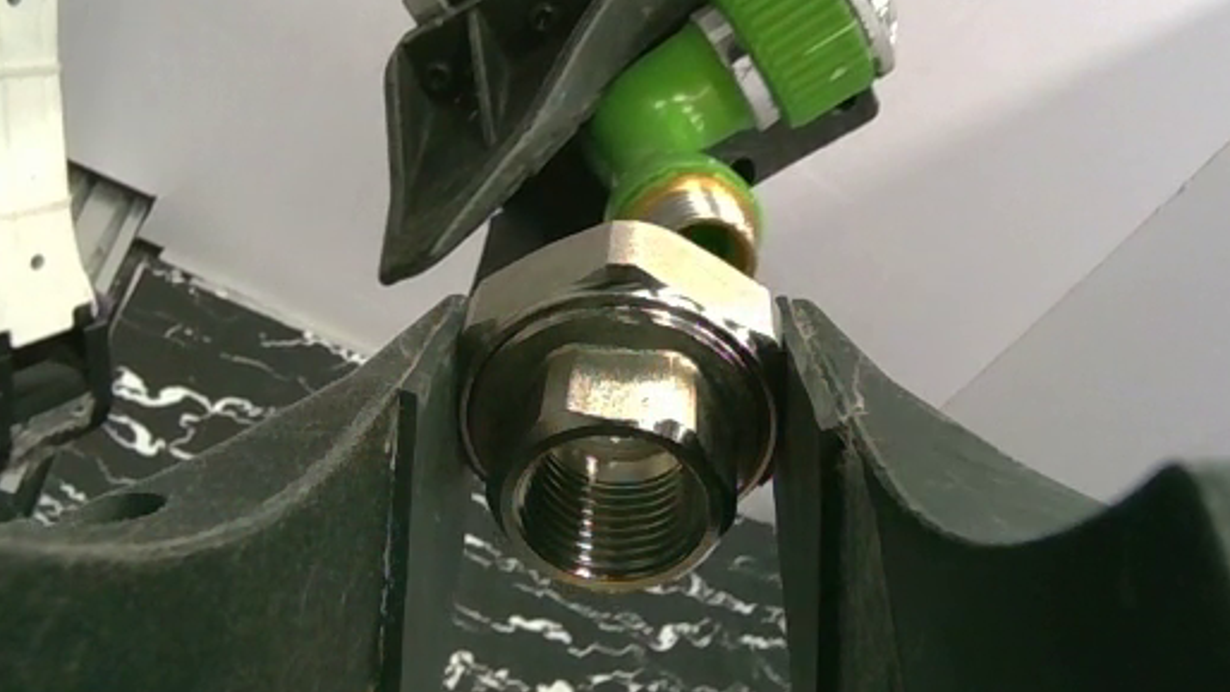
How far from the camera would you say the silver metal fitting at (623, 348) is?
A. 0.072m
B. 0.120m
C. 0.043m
B. 0.120m
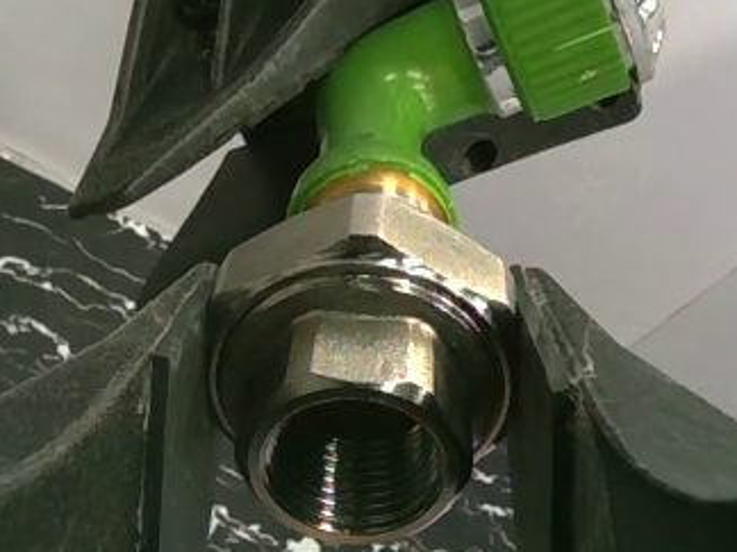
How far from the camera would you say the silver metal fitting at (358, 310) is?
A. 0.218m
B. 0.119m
B. 0.119m
